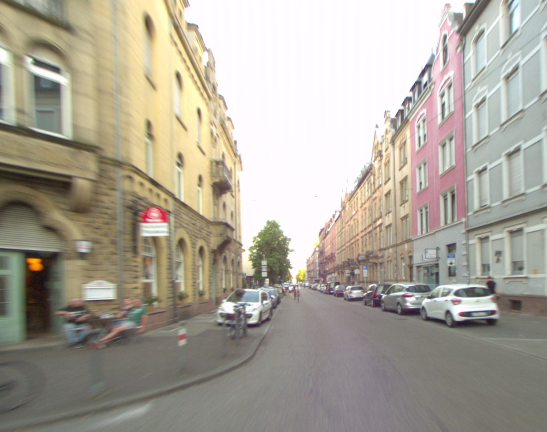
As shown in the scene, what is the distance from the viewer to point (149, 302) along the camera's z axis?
1255cm

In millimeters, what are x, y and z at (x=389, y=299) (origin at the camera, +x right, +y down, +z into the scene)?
(6190, 4364, 17140)

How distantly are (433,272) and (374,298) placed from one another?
5165 millimetres

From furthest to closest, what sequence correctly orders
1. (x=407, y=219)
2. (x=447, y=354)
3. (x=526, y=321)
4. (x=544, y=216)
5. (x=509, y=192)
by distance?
(x=407, y=219)
(x=509, y=192)
(x=544, y=216)
(x=526, y=321)
(x=447, y=354)

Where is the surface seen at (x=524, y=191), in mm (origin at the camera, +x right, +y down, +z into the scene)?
(10749, -1107, 13882)

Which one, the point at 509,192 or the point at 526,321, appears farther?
the point at 509,192

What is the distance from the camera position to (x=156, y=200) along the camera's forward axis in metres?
13.8

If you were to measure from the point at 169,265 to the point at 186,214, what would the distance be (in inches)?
128

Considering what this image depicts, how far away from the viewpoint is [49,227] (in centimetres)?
1006

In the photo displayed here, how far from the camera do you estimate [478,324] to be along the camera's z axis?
462 inches

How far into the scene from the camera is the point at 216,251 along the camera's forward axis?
21379 millimetres

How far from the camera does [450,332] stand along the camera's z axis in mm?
10547

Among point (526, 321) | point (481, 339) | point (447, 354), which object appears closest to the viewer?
point (447, 354)

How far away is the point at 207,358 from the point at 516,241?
14313mm

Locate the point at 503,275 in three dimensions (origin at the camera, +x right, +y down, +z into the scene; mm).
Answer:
(10920, 2722, 14824)

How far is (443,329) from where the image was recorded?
11.1 metres

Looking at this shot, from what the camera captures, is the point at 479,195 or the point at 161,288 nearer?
the point at 161,288

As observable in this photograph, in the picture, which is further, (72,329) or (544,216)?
(544,216)

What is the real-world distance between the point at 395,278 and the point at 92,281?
27.4 m

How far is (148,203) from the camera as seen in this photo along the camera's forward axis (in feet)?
42.6

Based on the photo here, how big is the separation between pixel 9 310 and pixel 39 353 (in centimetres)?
136

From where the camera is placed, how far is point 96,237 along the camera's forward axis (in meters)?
10.7

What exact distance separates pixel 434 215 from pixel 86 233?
21.0 m
